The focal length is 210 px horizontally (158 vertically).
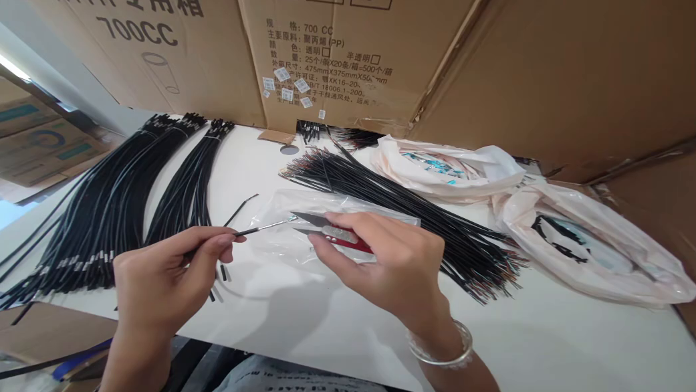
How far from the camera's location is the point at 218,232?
16.0 centimetres

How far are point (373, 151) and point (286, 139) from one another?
0.24m

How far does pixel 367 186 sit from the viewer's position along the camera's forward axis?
48.8cm

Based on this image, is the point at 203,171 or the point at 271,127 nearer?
the point at 203,171

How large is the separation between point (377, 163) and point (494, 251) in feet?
1.09

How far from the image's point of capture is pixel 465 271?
409mm

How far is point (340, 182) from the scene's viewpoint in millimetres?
480

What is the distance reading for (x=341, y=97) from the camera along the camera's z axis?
0.47 metres

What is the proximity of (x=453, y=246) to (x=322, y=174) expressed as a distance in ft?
1.08

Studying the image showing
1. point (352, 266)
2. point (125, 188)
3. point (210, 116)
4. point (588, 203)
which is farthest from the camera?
point (210, 116)

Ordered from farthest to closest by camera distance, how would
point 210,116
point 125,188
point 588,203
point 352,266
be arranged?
point 210,116, point 588,203, point 125,188, point 352,266

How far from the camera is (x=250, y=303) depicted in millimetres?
320

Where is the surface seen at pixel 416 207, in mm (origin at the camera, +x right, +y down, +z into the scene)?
(141, 33, 466)

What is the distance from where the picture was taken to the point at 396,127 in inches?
20.51

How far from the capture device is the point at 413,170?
46.4cm

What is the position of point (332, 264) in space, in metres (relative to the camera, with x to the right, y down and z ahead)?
(-0.012, 0.068, 0.159)

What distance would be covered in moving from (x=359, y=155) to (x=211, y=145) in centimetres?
37.8

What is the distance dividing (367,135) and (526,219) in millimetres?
446

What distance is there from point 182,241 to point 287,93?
49.7 centimetres

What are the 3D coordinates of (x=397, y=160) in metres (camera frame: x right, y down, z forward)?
(0.107, -0.106, 0.489)

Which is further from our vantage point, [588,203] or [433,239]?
[588,203]

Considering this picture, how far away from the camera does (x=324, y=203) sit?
32.2cm
